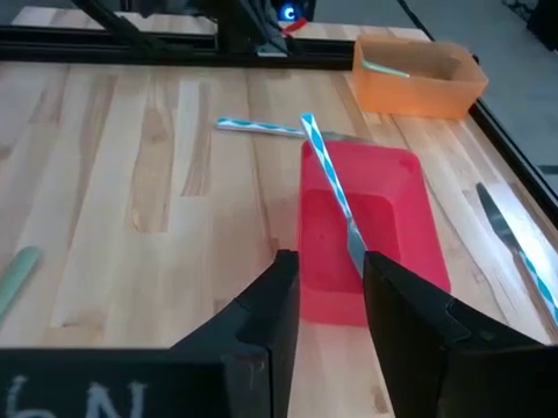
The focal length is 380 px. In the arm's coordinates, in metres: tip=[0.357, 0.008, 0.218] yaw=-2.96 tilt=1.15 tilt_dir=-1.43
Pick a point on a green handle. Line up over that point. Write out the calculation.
Green handle: at (20, 267)
Where the gripper would land: below the image
Gap right in the image ≈ -0.240 m
Gap up in the image ≈ 0.127 m
Image right, in the arm's axes = (cos(yaw), sin(yaw)) = (cos(-2.96), sin(-2.96)) = (-0.984, -0.181)
Image up, in the arm's axes = (-sin(yaw), cos(yaw)) = (0.181, -0.984)
Move = gap right × image right + gap up × image up = -0.240 × (-0.984, -0.181) + 0.127 × (0.181, -0.984) = (0.259, -0.082) m
New position = tip + move = (0.357, 0.008) + (0.259, -0.082) = (0.616, -0.074) m
Distance to move = √(0.259² + (-0.082)²) = 0.272 m
Lined up already (within 0.02 m)? 0.272 ≥ 0.02, so no
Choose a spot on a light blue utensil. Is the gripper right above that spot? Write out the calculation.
Light blue utensil: at (353, 250)
Where the gripper would land: below the image
Gap right in the image ≈ 0.055 m
Gap up in the image ≈ 0.162 m
Image right, in the arm's axes = (cos(yaw), sin(yaw)) = (cos(-2.96), sin(-2.96)) = (-0.984, -0.181)
Image up, in the arm's axes = (-sin(yaw), cos(yaw)) = (0.181, -0.984)
Move = gap right × image right + gap up × image up = 0.055 × (-0.984, -0.181) + 0.162 × (0.181, -0.984) = (-0.025, -0.169) m
New position = tip + move = (0.357, 0.008) + (-0.025, -0.169) = (0.332, -0.161) m
Distance to move = √((-0.025)² + (-0.169)²) = 0.171 m
Lined up (within 0.02 m)? 0.171 ≥ 0.02, so no
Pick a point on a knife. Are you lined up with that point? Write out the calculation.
Knife: at (500, 226)
Where the gripper would land: below the image
Gap right in the image ≈ 0.240 m
Gap up in the image ≈ 0.232 m
Image right, in the arm's axes = (cos(yaw), sin(yaw)) = (cos(-2.96), sin(-2.96)) = (-0.984, -0.181)
Image up, in the arm's axes = (-sin(yaw), cos(yaw)) = (0.181, -0.984)
Move = gap right × image right + gap up × image up = 0.240 × (-0.984, -0.181) + 0.232 × (0.181, -0.984) = (-0.194, -0.272) m
New position = tip + move = (0.357, 0.008) + (-0.194, -0.272) = (0.163, -0.264) m
Distance to move = √((-0.194)² + (-0.272)²) = 0.334 m
Lined up (within 0.02 m)? 0.334 ≥ 0.02, so no
